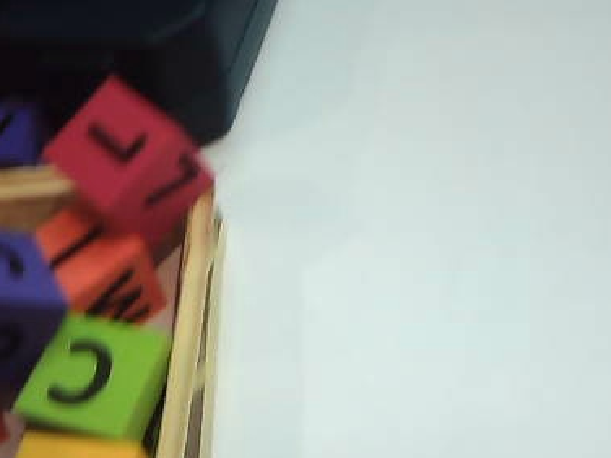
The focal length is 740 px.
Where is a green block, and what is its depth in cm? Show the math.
Pixel: (96, 380)
Edge pixels: (38, 364), (161, 390)
Size in pixels = √((161 − 38)² + (390 − 364)²) = 126 px
Physical size ≈ 5.5 cm
Distance from the camera = focal length × physical size / size in pixels = 740 × 5.5 / 126 = 32.3 cm
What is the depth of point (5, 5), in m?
0.429
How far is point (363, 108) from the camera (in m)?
0.455
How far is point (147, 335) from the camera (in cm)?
31.3
